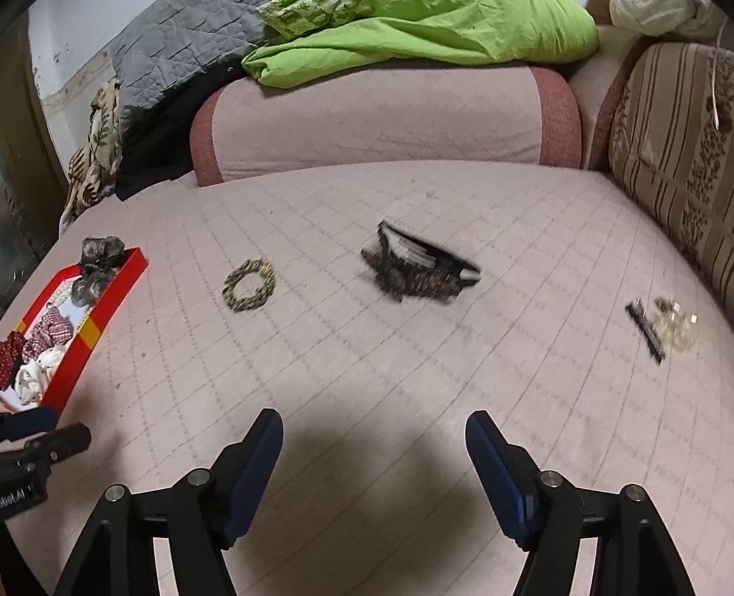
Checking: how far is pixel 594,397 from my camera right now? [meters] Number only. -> 0.161
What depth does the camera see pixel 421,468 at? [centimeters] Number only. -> 15.2
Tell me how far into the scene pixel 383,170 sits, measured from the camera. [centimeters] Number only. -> 45.9
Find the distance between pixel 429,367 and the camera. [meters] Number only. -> 0.202
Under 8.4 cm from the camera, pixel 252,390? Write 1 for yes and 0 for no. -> 0
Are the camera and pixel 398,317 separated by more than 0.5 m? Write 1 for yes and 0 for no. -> 0
